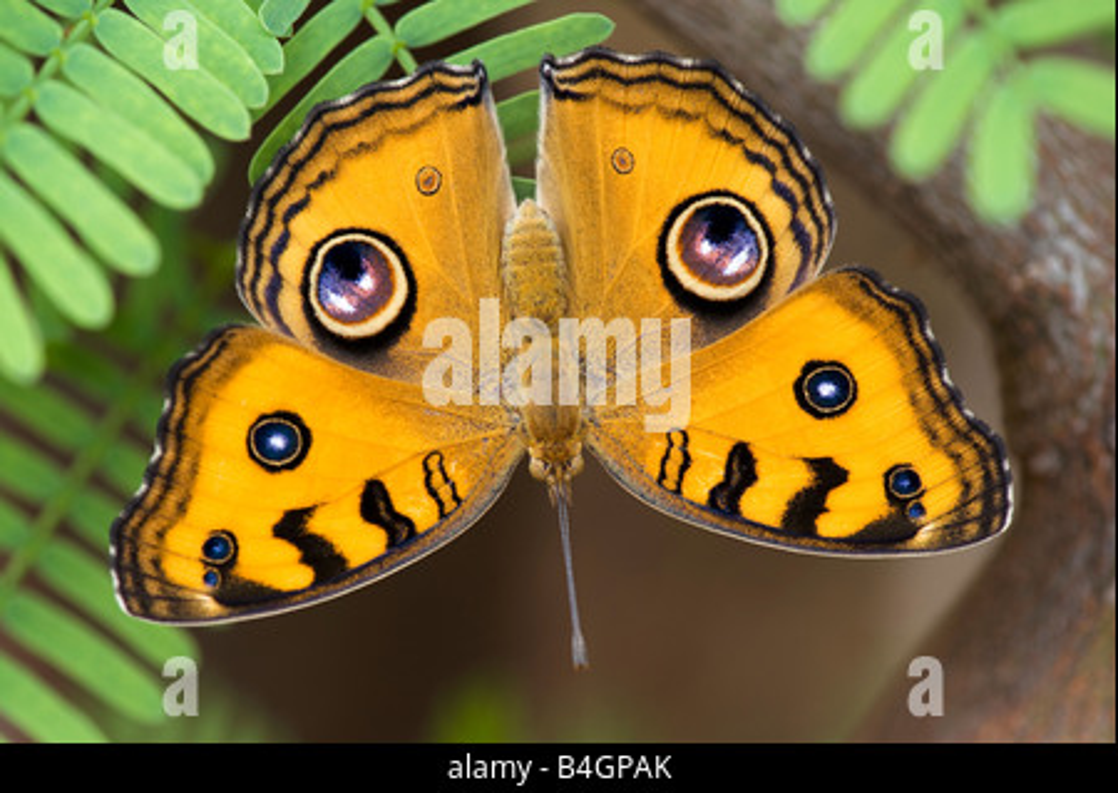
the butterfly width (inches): 1.8
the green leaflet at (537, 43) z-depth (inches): 4.5
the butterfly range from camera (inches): 4.8
